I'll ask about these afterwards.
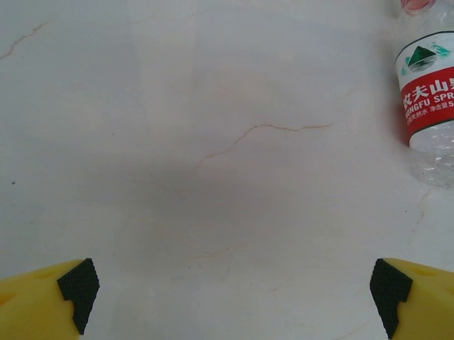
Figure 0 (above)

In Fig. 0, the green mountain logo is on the right.
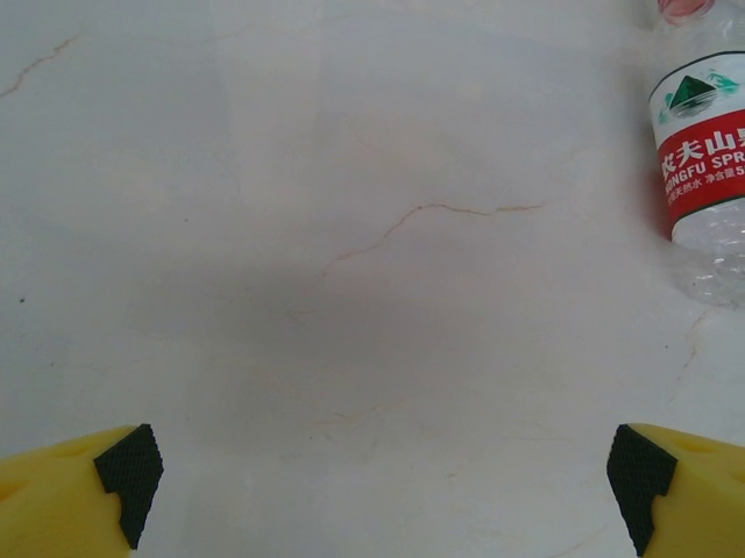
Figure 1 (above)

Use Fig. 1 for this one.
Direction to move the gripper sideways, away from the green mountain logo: left.
